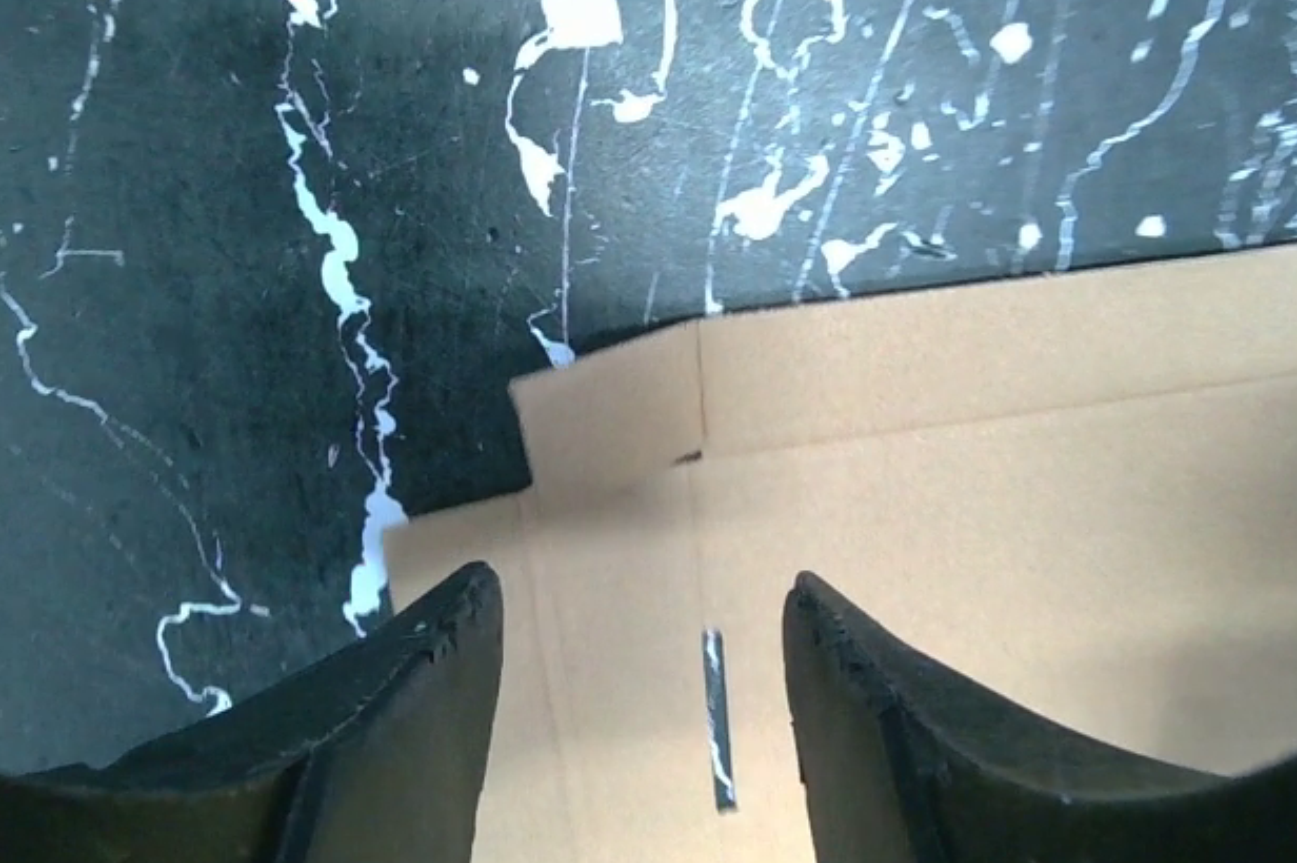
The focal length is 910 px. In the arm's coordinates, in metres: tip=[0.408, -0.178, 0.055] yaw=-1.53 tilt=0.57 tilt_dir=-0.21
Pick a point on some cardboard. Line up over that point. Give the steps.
Cardboard: at (1138, 472)
Going straight down, the gripper lands at: (610, 508)
Offset right in the picture: about 0.118 m
Offset up in the picture: about 0.002 m
Picture right, in the arm's axes = (cos(yaw), sin(yaw)) = (cos(-1.53), sin(-1.53)) = (0.041, -0.999)
Picture up, in the arm's axes = (-sin(yaw), cos(yaw)) = (0.999, 0.041)
Move = offset right * picture right + offset up * picture up = 0.118 * (0.041, -0.999) + 0.002 * (0.999, 0.041) = (0.007, -0.118) m
Goal = tip + move = (0.408, -0.178) + (0.007, -0.118) = (0.415, -0.296) m
Length of the move = sqrt(0.007^2 + (-0.118)^2) = 0.118 m
Lined up before the move (within 0.02 m)? 0.118 >= 0.02, so no
